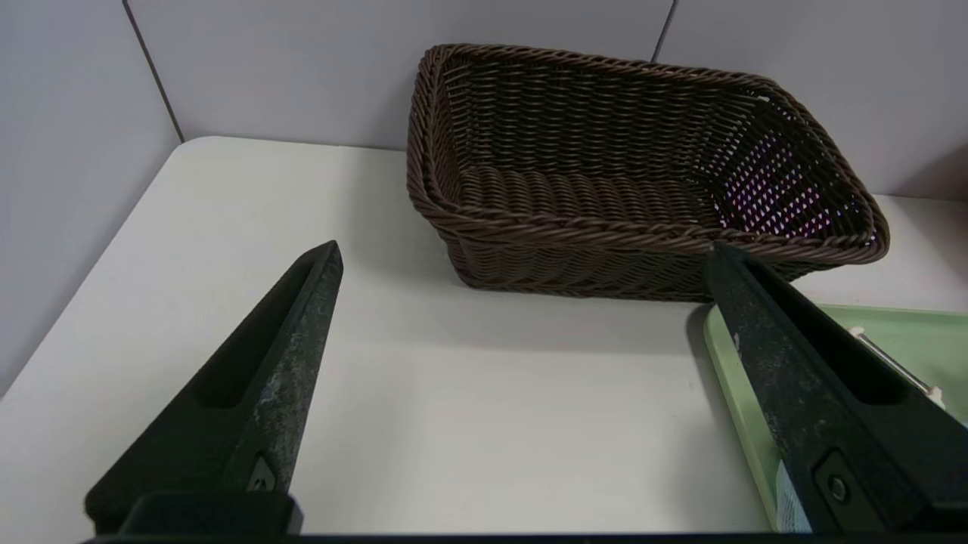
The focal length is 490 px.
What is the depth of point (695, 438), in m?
0.30
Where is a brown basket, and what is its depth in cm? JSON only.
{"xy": [643, 181], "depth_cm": 43.9}
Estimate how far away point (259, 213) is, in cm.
38.6
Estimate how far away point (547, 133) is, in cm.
41.5
